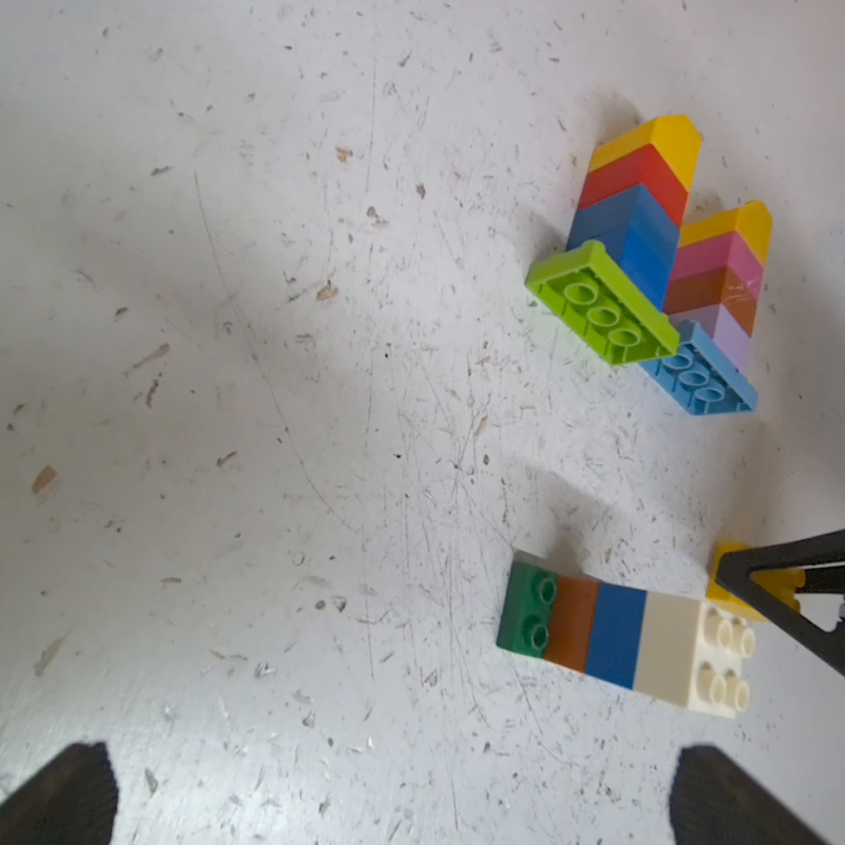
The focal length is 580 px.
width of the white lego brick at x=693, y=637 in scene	3.6 centimetres
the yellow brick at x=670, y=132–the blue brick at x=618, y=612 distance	18.8 centimetres
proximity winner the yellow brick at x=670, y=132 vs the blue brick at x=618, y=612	the blue brick
